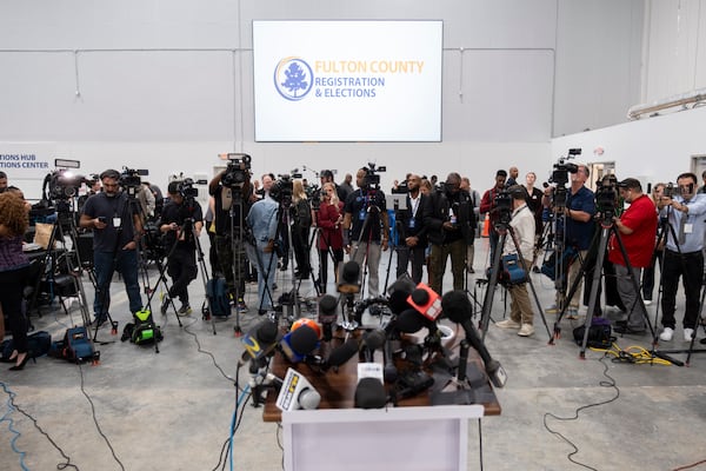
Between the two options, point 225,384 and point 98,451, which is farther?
point 225,384

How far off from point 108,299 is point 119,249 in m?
0.68

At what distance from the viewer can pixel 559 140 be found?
516 inches

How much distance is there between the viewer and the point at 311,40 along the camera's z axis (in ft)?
42.1

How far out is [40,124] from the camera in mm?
13469

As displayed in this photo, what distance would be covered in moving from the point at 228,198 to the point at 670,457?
4.55 m

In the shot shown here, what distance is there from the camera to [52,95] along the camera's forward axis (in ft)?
43.9

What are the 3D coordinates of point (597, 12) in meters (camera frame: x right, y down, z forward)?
(6.67, -6.09, 13.40)

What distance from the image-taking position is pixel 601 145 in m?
10.6

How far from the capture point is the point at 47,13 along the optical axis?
43.3ft

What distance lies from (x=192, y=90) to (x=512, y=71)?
881cm

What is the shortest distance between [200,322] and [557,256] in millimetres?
4009

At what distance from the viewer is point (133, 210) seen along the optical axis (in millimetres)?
5164

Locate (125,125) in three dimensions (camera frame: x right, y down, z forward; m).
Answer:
(-6.25, -3.02, 13.47)

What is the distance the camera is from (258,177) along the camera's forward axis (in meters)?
13.5

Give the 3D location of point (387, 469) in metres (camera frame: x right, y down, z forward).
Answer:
(0.14, 0.93, 1.95)

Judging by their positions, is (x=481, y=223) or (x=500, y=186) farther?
(x=481, y=223)

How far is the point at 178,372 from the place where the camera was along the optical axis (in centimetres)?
414

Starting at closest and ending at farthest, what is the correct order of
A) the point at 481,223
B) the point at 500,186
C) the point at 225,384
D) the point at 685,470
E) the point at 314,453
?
the point at 314,453 → the point at 685,470 → the point at 225,384 → the point at 500,186 → the point at 481,223

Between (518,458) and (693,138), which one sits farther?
(693,138)

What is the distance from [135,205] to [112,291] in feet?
7.82

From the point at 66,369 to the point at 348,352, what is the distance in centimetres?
351

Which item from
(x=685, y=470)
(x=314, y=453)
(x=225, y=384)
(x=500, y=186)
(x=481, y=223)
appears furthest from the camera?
(x=481, y=223)
